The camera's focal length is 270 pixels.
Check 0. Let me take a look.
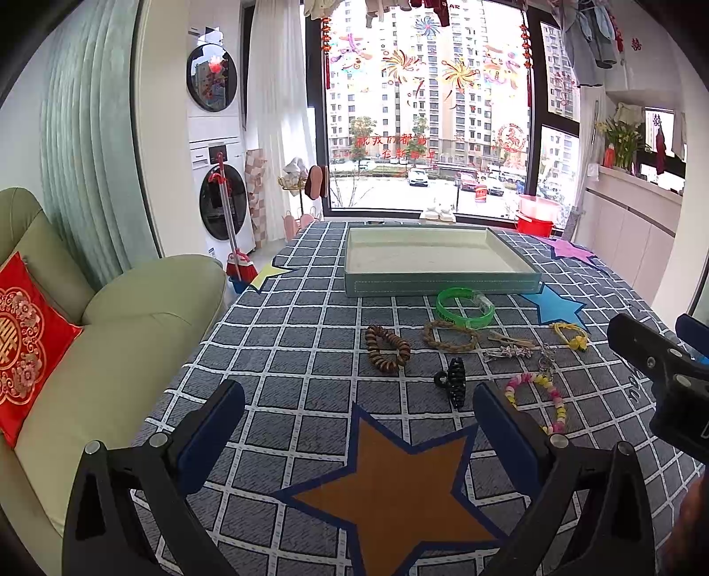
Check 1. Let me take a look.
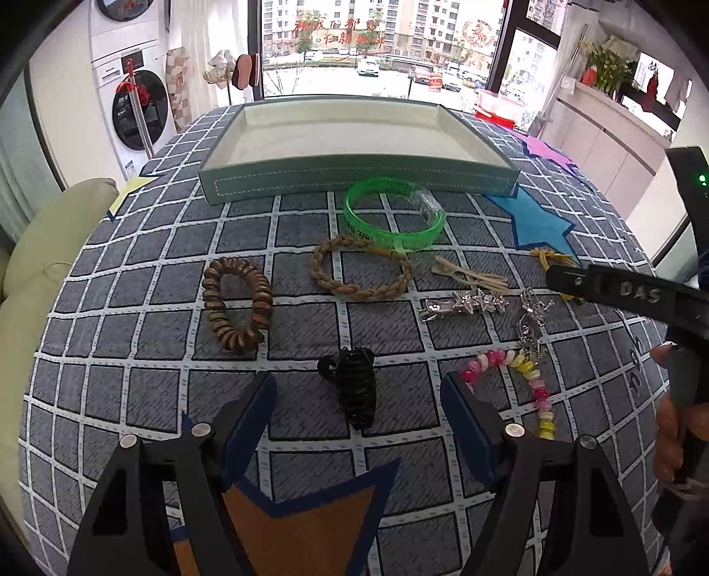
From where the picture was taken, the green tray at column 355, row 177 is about 0.2 metres away.
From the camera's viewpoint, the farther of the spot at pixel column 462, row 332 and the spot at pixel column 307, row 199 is the spot at pixel column 307, row 199.
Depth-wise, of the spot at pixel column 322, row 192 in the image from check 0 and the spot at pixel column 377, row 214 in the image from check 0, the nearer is the spot at pixel column 322, row 192 in the image from check 0.
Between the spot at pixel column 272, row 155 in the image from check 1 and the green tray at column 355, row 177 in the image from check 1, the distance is 0.1 metres.
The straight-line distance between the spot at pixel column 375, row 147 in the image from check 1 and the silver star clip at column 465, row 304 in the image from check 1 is 0.2 metres.
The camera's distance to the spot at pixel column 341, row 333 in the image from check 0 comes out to 0.3 metres.
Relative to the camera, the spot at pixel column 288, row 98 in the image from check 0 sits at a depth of 1.6 metres.
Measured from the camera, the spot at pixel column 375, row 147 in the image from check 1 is 0.3 metres away.
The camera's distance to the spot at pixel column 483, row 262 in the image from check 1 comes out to 0.2 metres.
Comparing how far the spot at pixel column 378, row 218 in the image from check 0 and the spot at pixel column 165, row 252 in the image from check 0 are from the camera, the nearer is the spot at pixel column 165, row 252 in the image from check 0.
